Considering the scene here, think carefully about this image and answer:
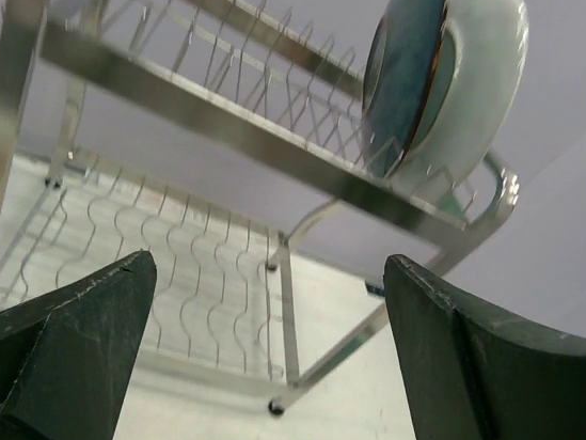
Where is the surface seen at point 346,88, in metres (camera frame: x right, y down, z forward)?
(0.067, -0.166, 0.528)

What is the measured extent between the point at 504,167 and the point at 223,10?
0.336 m

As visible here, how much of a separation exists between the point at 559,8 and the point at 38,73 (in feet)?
2.442

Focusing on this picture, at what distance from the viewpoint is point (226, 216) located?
0.694 m

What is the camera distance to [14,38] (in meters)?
0.246

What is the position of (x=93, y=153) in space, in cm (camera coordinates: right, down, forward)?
(-29.9, -10.0, 61.6)

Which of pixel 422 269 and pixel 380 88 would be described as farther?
pixel 380 88

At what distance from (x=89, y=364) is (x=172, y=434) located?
437 mm

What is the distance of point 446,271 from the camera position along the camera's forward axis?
40.2cm

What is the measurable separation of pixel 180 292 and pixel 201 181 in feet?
0.698

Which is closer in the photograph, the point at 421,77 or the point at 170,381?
the point at 421,77

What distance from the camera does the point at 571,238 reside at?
723 mm

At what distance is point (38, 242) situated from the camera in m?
0.541

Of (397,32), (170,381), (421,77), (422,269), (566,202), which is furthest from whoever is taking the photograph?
(566,202)

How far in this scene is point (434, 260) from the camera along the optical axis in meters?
0.398

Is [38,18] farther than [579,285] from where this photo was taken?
No

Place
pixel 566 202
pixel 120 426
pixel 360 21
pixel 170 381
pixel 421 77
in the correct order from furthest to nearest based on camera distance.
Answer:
pixel 566 202 > pixel 360 21 > pixel 170 381 > pixel 120 426 > pixel 421 77

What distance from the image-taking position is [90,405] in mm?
102

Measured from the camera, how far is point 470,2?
0.370 meters

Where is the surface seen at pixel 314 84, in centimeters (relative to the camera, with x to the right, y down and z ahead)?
(3.2, -20.3, 62.9)

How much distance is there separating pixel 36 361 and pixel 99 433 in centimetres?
3.9

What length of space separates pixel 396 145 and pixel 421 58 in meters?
0.069

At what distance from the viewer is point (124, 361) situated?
0.123 meters
